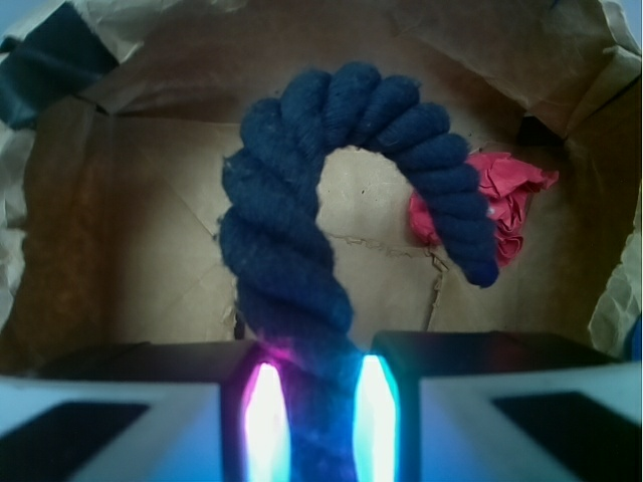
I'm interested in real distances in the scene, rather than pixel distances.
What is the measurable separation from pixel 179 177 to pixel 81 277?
0.08 m

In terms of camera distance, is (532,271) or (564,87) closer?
(564,87)

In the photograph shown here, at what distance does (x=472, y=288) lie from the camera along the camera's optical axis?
18.4 centimetres

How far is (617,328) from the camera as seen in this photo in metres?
0.09

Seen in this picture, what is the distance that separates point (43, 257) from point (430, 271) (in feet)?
0.67

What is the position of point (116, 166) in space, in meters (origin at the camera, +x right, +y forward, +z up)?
(-0.108, 0.184, 0.045)

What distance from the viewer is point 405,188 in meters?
0.18

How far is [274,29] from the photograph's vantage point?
147 millimetres

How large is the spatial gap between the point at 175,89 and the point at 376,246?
138 mm

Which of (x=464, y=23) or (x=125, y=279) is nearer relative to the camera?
(x=464, y=23)

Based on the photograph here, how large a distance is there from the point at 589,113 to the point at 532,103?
0.02 m

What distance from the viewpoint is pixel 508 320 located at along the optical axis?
185mm

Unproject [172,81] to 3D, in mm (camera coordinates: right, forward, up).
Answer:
(-70, 169, 86)

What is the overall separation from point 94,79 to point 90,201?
10.9 cm

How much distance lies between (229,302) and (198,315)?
1.9 centimetres

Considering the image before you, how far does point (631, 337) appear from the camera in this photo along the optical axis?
0.290 feet

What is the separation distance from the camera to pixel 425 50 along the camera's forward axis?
149 mm

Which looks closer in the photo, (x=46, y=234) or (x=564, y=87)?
(x=564, y=87)

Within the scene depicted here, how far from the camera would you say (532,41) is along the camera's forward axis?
11.1 centimetres

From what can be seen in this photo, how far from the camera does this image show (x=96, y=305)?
185 millimetres

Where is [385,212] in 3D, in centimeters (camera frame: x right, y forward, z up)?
(4.4, 18.3, 1.9)
